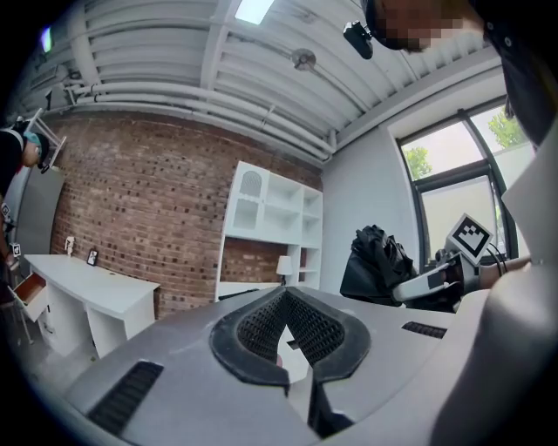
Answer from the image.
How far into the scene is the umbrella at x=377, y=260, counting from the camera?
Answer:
The camera is 8 in from the umbrella at x=377, y=260.
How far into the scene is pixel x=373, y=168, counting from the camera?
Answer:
The camera is 50 in from pixel x=373, y=168.
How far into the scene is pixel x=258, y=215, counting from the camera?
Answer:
The camera is 43 in from pixel x=258, y=215.
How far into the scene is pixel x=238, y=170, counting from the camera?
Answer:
The camera is 42 in from pixel x=238, y=170.
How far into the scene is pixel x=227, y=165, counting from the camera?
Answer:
The camera is 52 in from pixel x=227, y=165.
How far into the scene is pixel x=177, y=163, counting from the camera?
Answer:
The camera is 42 in from pixel x=177, y=163.
